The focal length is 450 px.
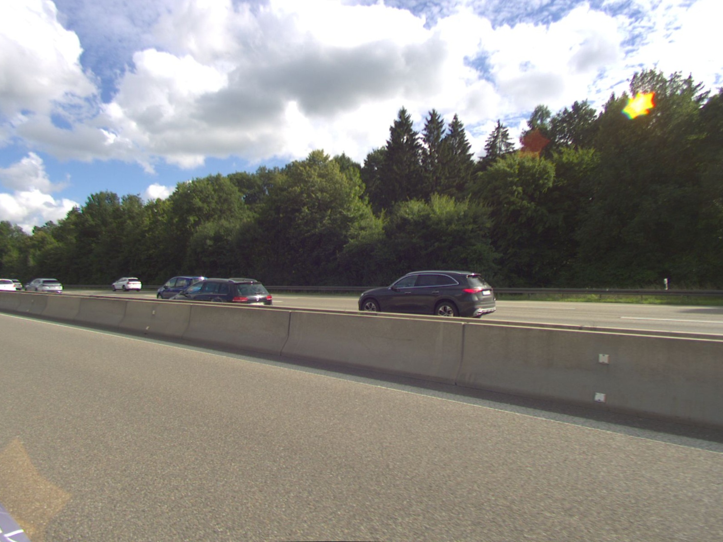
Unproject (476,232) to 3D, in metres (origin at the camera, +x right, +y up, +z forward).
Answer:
(9.32, 3.05, 37.39)

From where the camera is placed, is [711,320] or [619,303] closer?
[711,320]

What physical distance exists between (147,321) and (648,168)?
3936cm

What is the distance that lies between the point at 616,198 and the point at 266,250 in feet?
116

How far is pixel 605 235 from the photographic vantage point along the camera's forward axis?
40.4 meters

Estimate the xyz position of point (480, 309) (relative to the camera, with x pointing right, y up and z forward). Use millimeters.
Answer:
(3398, -1076, 13182)

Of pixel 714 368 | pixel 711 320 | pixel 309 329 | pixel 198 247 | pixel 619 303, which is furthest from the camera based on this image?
pixel 198 247

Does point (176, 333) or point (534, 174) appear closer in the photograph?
point (176, 333)

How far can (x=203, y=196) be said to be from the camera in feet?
216

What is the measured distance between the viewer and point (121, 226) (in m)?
77.5

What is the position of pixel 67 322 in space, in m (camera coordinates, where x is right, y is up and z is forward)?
(-10.09, -1.72, 14.88)

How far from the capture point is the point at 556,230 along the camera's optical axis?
47.0 metres

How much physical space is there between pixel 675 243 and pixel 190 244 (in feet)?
173

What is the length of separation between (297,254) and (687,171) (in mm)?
36493

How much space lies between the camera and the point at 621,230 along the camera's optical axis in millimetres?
44426

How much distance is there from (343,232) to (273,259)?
10003 mm

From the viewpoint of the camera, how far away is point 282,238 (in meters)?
51.8

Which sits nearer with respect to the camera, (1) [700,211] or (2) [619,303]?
(2) [619,303]

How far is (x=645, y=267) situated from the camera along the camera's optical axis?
126 feet

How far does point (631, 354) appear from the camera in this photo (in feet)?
16.5

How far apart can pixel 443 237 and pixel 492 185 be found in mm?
9524

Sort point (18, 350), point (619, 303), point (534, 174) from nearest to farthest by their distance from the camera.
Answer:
point (18, 350)
point (619, 303)
point (534, 174)

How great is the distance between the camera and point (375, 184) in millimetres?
78063
